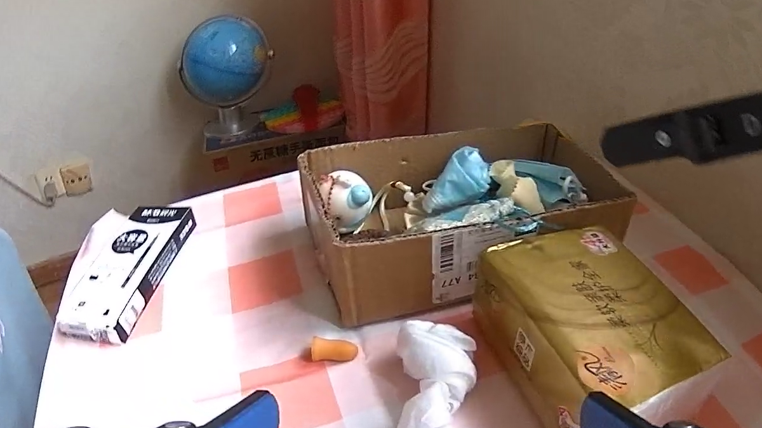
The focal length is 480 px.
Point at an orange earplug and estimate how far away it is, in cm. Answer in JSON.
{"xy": [333, 349], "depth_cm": 28.3}
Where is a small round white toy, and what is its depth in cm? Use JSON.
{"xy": [345, 200], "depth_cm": 33.9}
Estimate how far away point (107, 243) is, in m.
0.346
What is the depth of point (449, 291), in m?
0.314
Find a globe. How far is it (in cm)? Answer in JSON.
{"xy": [225, 61], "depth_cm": 85.9}
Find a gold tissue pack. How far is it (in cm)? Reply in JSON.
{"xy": [594, 339], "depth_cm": 22.5}
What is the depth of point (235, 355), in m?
0.291
